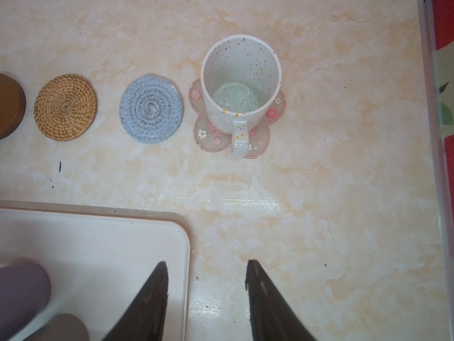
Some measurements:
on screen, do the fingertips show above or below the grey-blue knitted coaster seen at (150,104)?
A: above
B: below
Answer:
B: below
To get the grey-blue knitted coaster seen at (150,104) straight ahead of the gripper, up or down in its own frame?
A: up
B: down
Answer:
A: up
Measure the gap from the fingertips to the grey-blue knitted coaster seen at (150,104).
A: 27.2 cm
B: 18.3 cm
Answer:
A: 27.2 cm
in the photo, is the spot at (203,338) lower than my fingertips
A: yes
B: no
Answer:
A: yes
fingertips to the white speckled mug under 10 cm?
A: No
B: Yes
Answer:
A: No
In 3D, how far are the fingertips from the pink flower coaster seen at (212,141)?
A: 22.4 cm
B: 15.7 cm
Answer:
A: 22.4 cm
